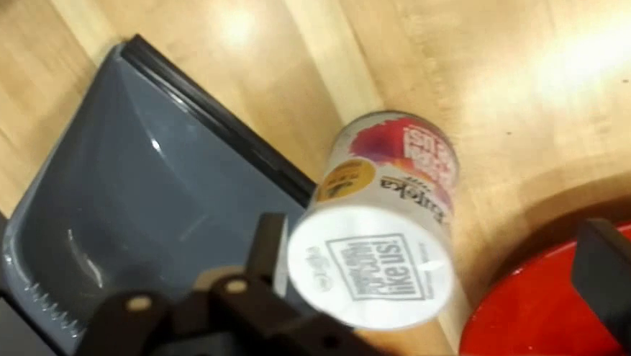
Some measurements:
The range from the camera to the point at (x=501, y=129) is 0.279 m.
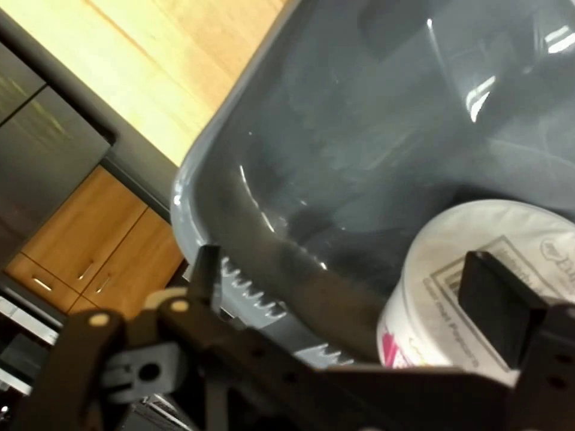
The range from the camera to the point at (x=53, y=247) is 1.783 m.
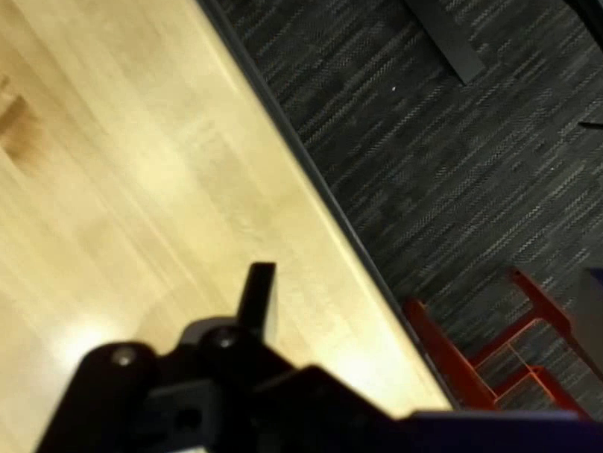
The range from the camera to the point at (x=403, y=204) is 1.316 m.
